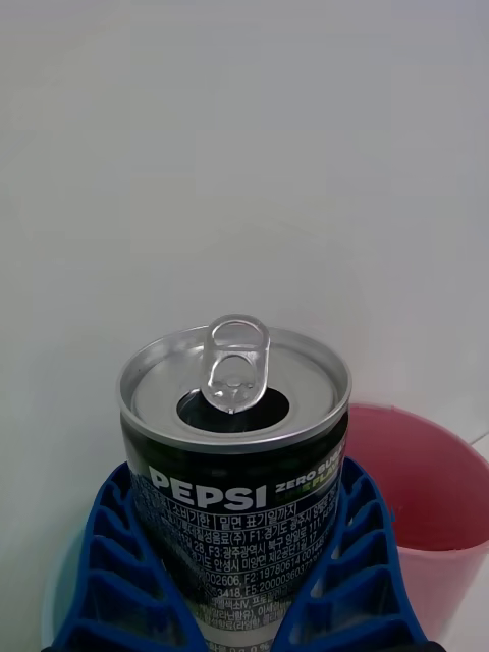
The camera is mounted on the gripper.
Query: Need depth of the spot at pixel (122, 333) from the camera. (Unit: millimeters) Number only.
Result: 221
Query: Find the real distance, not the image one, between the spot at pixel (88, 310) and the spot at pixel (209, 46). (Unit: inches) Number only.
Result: 5.6
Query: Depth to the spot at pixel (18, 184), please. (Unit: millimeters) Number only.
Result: 167
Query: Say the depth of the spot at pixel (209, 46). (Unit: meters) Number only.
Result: 0.191
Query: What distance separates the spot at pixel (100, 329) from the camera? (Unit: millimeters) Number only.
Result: 213
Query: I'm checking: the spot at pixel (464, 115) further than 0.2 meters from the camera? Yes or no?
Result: yes
